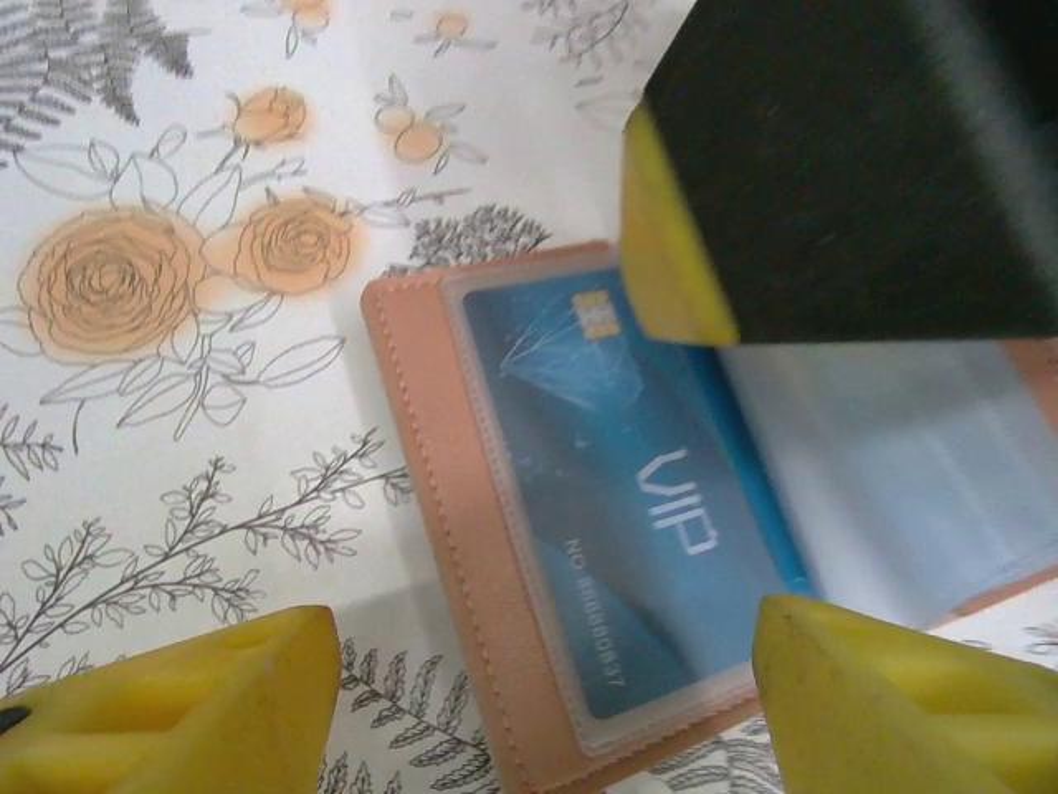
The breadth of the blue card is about 51 mm.
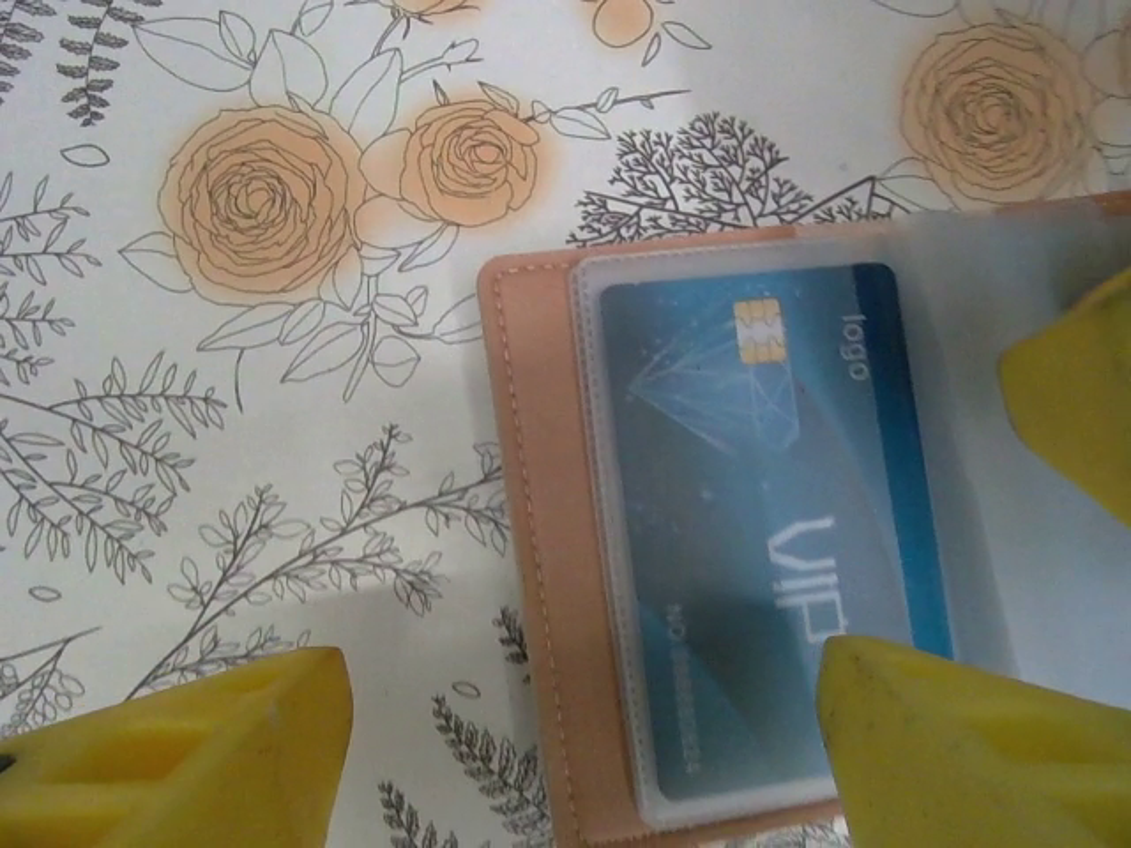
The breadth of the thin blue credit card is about 55 mm.
